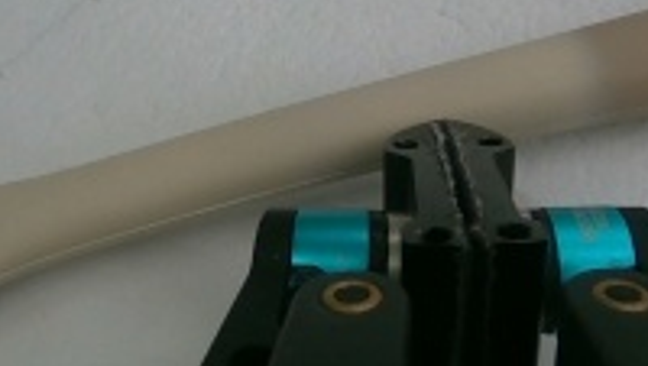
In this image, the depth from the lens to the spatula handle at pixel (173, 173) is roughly 10.6 cm.
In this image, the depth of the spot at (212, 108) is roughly 12.7 cm.
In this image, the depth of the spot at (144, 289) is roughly 11.1 cm.
